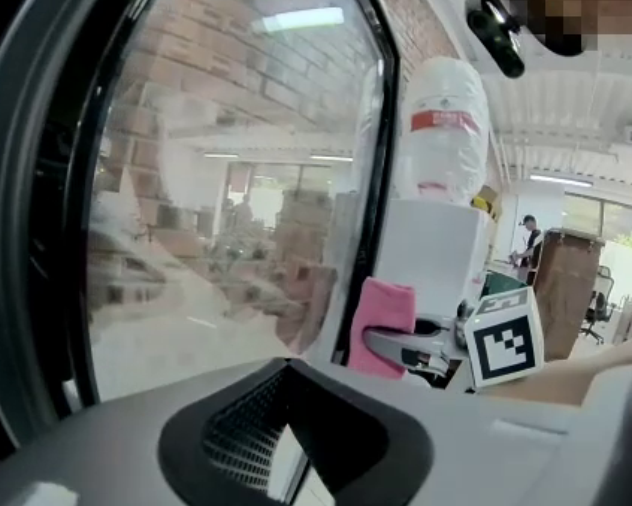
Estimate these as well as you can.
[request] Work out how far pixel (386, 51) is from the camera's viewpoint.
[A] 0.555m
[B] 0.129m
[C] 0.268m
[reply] [C] 0.268m
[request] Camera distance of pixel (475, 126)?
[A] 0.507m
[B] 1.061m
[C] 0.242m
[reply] [A] 0.507m
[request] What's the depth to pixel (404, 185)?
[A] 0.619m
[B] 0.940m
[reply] [A] 0.619m
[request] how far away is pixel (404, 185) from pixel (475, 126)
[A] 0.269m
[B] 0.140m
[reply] [A] 0.269m
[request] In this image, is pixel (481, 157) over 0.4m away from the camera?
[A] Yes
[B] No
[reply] [A] Yes
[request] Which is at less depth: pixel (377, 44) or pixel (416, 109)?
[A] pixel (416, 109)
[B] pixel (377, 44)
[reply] [B] pixel (377, 44)
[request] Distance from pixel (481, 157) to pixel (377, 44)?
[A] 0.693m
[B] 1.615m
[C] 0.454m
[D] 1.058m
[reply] [C] 0.454m
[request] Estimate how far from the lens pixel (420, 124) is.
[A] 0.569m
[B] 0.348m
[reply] [A] 0.569m
